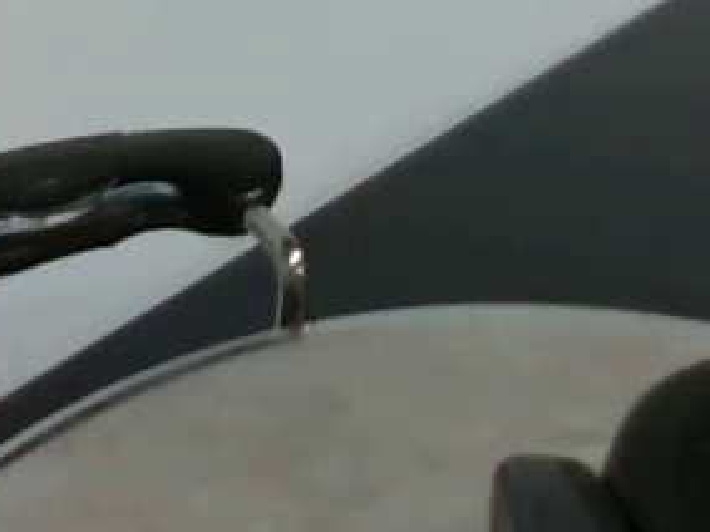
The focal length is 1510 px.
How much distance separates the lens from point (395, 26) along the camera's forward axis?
0.51 meters

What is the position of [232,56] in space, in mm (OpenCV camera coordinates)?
(-37, -64, 458)

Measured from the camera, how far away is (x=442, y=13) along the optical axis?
0.53m

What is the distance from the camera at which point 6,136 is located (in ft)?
1.32

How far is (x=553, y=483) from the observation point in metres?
0.11

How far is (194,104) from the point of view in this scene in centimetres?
45.4

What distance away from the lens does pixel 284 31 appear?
1.544ft

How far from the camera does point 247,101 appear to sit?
472 mm

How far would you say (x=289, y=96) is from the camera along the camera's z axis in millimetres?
487

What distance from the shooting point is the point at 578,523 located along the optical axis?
0.10 meters
